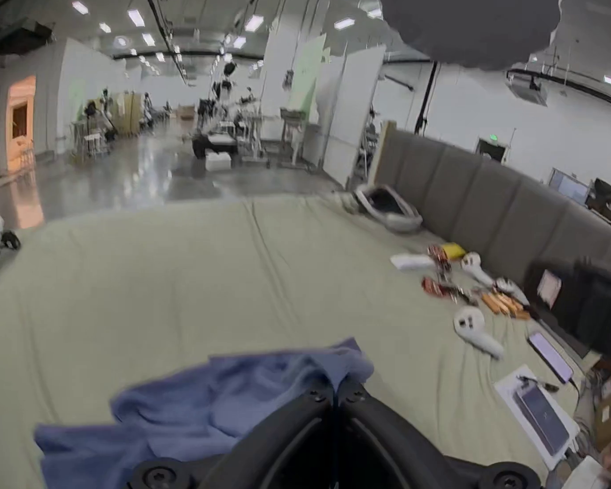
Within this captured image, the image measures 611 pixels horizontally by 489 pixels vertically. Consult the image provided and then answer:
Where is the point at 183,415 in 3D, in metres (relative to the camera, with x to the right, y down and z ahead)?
(-0.145, 0.186, 0.221)

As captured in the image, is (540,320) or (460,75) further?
(460,75)

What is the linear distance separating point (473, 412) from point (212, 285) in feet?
1.58

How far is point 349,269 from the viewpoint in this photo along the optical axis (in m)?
0.55

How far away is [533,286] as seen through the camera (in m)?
0.52

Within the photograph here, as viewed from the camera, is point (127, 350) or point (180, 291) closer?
point (127, 350)

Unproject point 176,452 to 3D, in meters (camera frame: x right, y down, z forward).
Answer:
(-0.139, 0.199, 0.173)

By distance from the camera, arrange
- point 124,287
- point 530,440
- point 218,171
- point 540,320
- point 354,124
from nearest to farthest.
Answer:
point 530,440 → point 124,287 → point 540,320 → point 354,124 → point 218,171

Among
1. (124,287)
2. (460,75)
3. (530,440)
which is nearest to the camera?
(530,440)

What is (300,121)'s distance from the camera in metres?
3.48

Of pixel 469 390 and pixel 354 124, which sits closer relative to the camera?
pixel 469 390

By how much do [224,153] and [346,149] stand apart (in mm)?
1632

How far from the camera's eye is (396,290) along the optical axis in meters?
0.50

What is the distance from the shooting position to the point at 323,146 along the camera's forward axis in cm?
350.8

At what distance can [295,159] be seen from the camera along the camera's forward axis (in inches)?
149.46

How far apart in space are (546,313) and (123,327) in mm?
971

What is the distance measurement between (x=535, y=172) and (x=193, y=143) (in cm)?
790.7

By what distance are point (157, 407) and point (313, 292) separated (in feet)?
1.06

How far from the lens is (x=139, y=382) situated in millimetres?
245

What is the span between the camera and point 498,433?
0.704 feet

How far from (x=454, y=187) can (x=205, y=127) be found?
12.487 ft

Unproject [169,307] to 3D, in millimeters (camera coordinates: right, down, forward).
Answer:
(-225, 97, 370)

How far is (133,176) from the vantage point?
276.4cm
